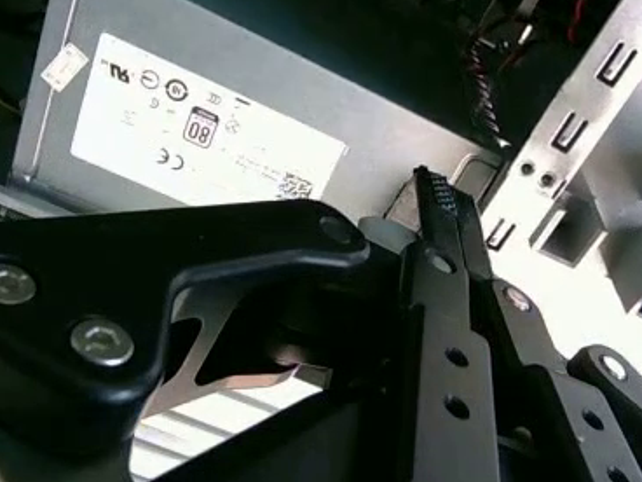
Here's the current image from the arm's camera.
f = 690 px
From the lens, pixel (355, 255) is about 113 mm away.
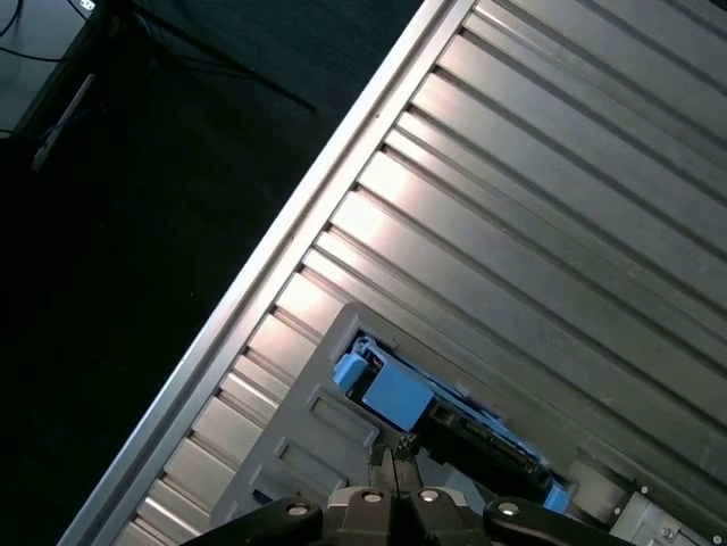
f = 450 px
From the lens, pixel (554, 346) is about 358 mm away.
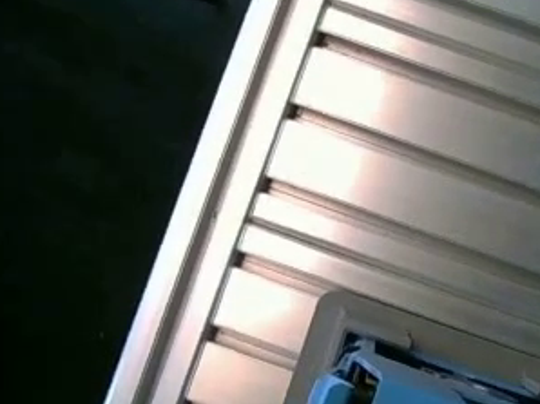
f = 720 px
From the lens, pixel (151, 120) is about 1224 mm away.
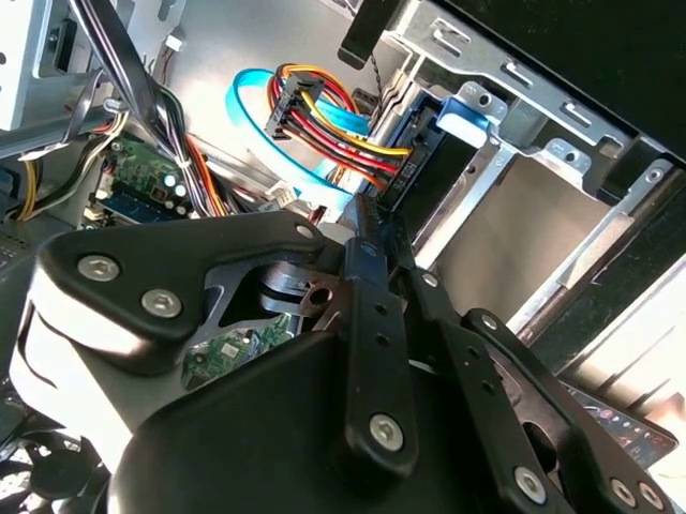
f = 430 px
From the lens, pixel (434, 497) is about 65 mm away.
